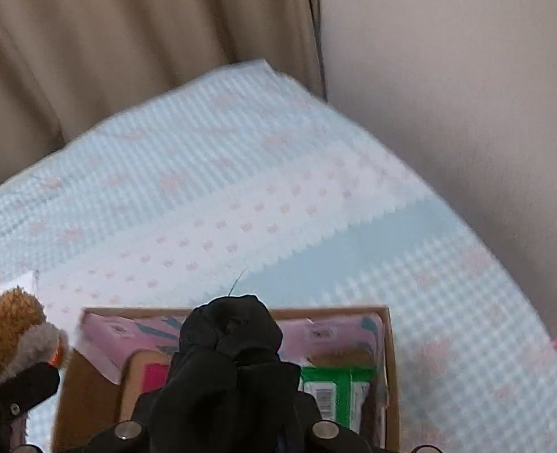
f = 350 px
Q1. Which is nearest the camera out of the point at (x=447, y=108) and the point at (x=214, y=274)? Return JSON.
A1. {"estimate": "point at (x=214, y=274)"}

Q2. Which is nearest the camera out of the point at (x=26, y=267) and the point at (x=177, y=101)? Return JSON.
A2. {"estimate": "point at (x=26, y=267)"}

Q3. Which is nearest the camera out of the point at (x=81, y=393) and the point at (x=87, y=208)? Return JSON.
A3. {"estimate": "point at (x=81, y=393)"}

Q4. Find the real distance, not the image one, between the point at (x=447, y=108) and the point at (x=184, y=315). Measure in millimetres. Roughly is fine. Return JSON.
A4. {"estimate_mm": 557}

